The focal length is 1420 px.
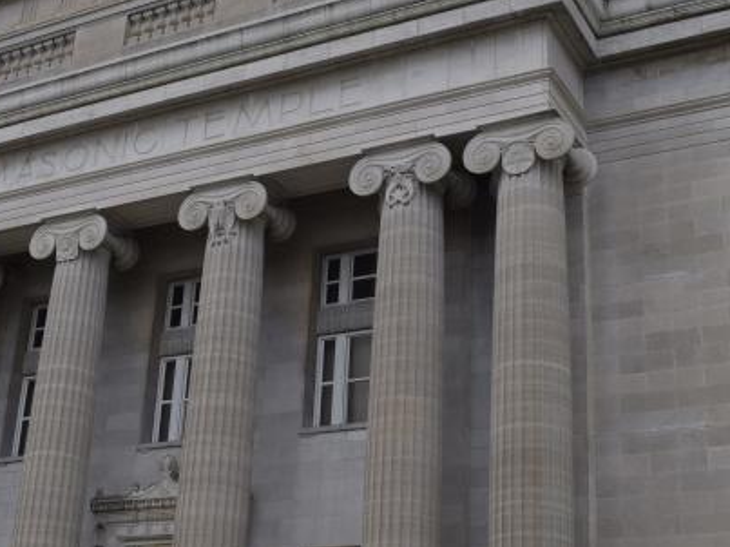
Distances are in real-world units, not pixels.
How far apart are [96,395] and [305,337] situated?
15.5 ft

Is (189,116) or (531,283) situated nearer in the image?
(531,283)

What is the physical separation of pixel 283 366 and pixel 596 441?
242 inches

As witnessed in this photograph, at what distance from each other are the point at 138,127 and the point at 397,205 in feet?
20.3

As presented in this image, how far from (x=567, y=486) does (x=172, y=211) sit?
9.67 meters

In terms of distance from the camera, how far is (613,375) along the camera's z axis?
77.5 ft

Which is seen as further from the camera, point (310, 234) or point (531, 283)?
point (310, 234)

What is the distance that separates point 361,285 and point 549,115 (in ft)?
17.6

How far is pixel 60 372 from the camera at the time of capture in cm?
2617

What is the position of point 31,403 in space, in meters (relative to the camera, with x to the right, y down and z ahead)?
(-7.03, 2.74, 29.53)

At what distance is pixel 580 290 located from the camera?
24138mm

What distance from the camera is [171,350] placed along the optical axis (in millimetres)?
28275

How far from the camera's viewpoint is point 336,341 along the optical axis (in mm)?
26482

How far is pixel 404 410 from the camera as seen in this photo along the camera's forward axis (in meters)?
22.4

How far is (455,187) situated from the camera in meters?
24.9

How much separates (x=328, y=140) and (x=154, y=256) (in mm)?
5595

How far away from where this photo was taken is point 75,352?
26.4 meters

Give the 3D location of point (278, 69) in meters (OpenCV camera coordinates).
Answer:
(-1.57, -3.67, 25.51)

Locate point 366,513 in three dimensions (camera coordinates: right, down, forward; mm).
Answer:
(16, 3723, 22175)

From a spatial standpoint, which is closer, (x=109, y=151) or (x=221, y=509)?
(x=221, y=509)

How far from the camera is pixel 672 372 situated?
76.3ft
